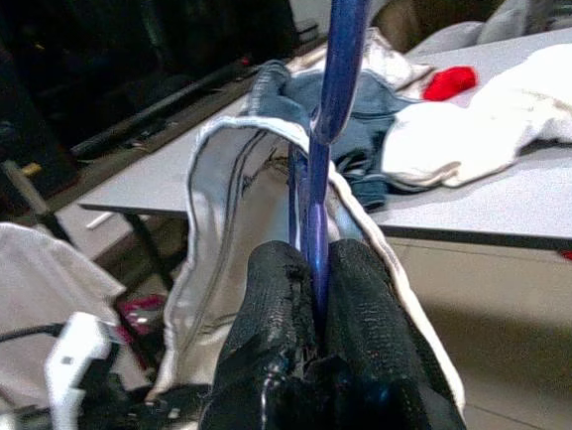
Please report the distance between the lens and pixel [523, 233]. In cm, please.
Close to 34.4 cm.

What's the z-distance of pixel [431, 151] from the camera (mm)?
That's 438 mm.

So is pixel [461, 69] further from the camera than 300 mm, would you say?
yes

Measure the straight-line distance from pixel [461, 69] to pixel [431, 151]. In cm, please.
That's roughly 30.4 cm.

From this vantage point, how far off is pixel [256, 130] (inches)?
5.4 in, roughly.

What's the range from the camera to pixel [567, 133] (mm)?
That's 416 mm.

